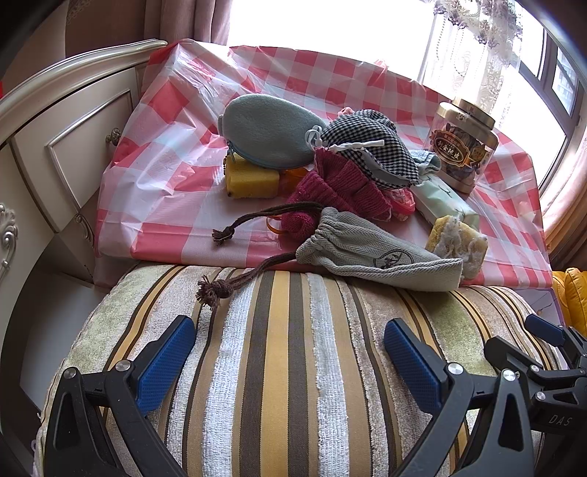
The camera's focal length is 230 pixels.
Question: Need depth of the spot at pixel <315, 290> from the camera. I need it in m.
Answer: Its depth is about 0.146m.

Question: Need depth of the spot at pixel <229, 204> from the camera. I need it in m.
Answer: Its depth is about 0.219m.

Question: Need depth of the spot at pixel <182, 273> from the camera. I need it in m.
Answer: Its depth is about 0.164m.

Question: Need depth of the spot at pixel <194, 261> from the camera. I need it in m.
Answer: Its depth is about 0.177m.

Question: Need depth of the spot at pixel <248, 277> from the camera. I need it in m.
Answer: Its depth is about 0.153m.

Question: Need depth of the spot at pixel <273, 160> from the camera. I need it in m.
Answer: Its depth is about 0.209m.

